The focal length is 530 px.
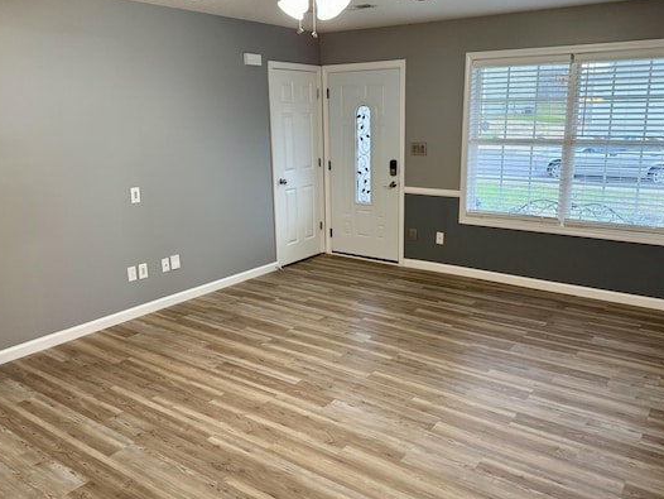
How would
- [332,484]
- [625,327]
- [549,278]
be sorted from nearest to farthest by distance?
[332,484] < [625,327] < [549,278]

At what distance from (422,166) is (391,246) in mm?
956

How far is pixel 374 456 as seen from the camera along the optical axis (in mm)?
2599

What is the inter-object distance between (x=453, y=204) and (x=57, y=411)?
3.79 m

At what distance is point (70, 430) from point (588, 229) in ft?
13.7

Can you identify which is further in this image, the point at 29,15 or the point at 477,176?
the point at 477,176

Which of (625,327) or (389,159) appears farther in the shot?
(389,159)

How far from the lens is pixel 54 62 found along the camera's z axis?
365cm

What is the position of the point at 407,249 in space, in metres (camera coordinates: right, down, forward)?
(0.81, 0.00, 5.67)

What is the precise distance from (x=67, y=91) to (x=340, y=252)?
3.34 metres

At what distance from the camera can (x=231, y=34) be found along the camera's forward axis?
4.79m

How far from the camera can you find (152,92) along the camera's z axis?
168 inches

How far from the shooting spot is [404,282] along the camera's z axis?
521cm

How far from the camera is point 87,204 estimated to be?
3.96m

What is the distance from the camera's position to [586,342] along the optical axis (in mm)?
3789

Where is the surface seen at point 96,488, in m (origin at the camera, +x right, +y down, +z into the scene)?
(-1.05, 1.07, 2.42)

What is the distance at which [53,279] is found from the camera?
3.85 m

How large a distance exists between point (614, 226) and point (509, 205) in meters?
0.92

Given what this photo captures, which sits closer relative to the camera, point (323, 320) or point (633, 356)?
point (633, 356)

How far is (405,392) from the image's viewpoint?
319 centimetres

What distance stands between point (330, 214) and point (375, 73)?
1652mm

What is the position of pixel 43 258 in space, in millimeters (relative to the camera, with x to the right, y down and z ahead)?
(-2025, 61, 3771)

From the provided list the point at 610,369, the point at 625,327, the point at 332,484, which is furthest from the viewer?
the point at 625,327
